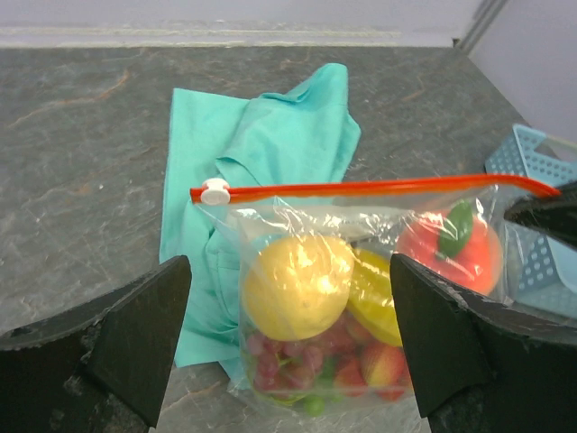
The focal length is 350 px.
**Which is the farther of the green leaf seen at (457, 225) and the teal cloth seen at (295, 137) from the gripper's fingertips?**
the teal cloth

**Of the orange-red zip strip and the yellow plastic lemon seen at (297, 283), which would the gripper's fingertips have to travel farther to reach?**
the orange-red zip strip

